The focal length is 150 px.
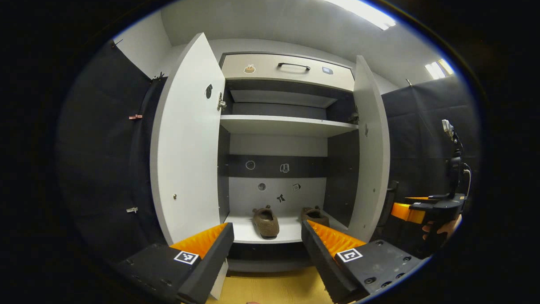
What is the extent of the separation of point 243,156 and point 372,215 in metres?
0.588

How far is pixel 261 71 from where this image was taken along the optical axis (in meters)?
0.421

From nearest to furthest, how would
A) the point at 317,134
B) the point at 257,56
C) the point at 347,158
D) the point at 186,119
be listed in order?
1. the point at 186,119
2. the point at 257,56
3. the point at 347,158
4. the point at 317,134

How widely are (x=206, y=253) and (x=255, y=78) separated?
0.512 metres

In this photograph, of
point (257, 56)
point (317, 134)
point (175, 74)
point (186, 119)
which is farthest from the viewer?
point (317, 134)

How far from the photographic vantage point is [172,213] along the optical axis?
0.493 feet

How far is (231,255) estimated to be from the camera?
0.457 meters

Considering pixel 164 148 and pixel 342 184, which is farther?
pixel 342 184

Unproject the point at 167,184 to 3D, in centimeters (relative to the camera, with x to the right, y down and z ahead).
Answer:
(-13.7, 4.9, 15.0)

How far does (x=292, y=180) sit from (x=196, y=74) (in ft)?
2.062

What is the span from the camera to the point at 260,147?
67.1 centimetres

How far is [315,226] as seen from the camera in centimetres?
12.5

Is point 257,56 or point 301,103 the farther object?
point 301,103

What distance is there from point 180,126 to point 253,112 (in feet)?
1.733

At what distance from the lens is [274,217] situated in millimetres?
478

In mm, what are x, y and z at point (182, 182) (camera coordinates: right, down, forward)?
(-141, 55, 194)

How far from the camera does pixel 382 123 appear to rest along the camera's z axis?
0.310m

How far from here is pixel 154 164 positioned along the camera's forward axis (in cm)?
13.2

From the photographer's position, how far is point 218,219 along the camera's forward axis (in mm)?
366

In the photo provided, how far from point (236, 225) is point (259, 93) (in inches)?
24.84

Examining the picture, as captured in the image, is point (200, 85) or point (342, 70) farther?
point (342, 70)

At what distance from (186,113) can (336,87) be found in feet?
1.668

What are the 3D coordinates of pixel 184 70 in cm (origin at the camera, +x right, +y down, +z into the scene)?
(-13.4, -15.1, 16.0)
